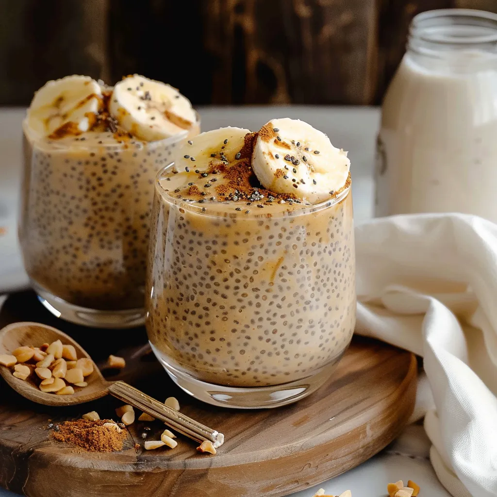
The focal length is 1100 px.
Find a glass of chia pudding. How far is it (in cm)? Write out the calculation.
Position in the image: (253, 264)
Edge pixels: (239, 407), (265, 124)
Apparent size = √((265 − 239)² + (407 − 124)²) = 284 px
Physical size ≈ 10.6 cm
Depth = focal length × physical size / apparent size = 1100 × 10.6 / 284 = 41.1 cm
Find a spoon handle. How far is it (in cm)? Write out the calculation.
Position in the image: (165, 414)
Edge pixels: (110, 385), (222, 443)
Apparent size = √((222 − 110)² + (443 − 385)²) = 126 px
Physical size ≈ 4.8 cm
Depth = focal length × physical size / apparent size = 1100 × 4.8 / 126 = 41.9 cm
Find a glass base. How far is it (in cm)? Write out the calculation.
Position in the image: (249, 392)
Edge pixels: (173, 380), (317, 388)
Apparent size = √((317 − 173)² + (388 − 380)²) = 144 px
Physical size ≈ 5.7 cm
Depth = focal length × physical size / apparent size = 1100 × 5.7 / 144 = 43.5 cm
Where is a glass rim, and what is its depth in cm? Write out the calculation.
Position in the image: (242, 213)
Edge pixels: (154, 192), (339, 203)
Apparent size = √((339 − 154)² + (203 − 192)²) = 185 px
Physical size ≈ 6.7 cm
Depth = focal length × physical size / apparent size = 1100 × 6.7 / 185 = 39.8 cm
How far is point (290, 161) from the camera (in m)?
0.41
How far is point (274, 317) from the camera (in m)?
0.41
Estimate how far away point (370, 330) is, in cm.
48.7
